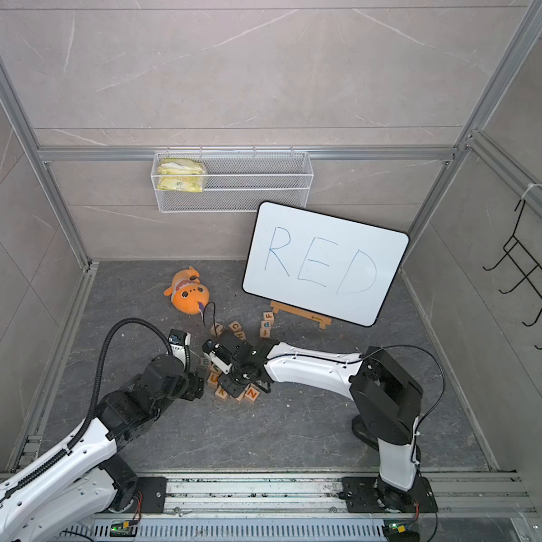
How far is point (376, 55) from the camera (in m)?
0.771
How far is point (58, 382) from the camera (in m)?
0.944
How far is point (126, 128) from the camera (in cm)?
89.5
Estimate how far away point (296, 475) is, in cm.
78.5
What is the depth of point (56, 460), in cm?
47.2
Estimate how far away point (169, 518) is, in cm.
72.7
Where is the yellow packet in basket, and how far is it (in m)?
(184, 175), 0.894 m
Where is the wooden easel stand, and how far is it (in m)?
(323, 321), 1.014 m
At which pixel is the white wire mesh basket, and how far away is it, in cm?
(200, 179), 89.4 cm
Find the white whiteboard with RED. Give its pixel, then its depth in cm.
(298, 258), 97.3 cm
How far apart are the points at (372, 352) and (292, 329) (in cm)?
52.9
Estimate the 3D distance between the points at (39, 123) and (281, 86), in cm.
65.1
